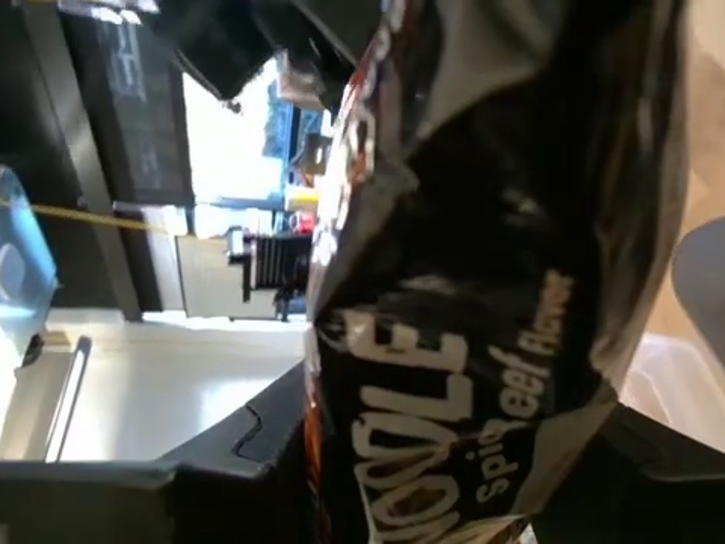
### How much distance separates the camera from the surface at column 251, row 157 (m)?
around 3.583 m

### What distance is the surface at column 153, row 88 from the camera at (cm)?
around 318.8 cm

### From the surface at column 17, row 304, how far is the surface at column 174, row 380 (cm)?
around 127.1 cm

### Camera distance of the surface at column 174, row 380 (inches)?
around 161.9 in

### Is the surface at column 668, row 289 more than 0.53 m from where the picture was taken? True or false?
false

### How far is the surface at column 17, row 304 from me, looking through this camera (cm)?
around 348.8 cm

